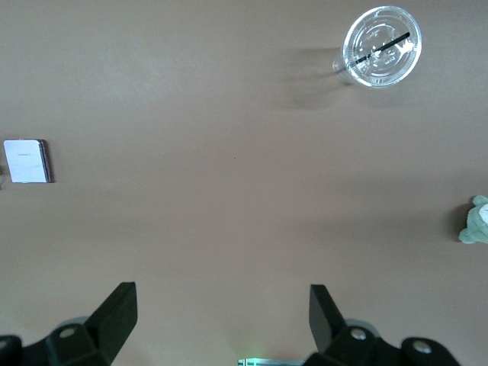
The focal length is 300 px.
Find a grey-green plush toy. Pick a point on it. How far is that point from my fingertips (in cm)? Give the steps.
Where the fingertips would meet: pixel (226, 291), depth ≈ 16.4 cm
Grey-green plush toy: pixel (476, 221), depth ≈ 52.4 cm
Forward = object depth - fingertip depth = 52.4 - 16.4 = 36.0 cm
Right of the fingertips ≈ 42.5 cm
Down from the fingertips ≈ 0.7 cm
Total distance = sqrt(forward^2 + right^2 + down^2) = sqrt(36.0^2 + 42.5^2 + 0.7^2) = 55.7 cm
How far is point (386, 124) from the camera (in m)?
0.54
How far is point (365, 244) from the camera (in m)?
0.59
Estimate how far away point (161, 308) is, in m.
0.65
